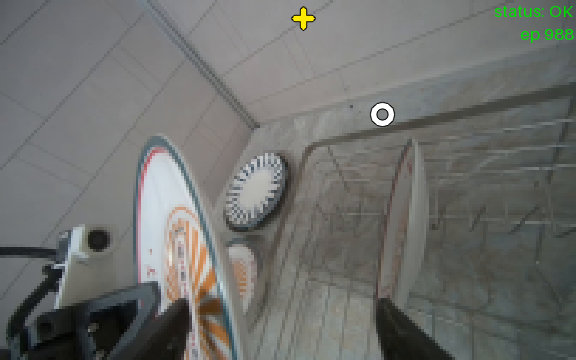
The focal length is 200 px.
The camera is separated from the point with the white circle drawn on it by 43 cm.
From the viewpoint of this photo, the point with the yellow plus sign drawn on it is 43 cm away.
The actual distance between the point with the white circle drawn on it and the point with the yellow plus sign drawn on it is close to 25 cm.
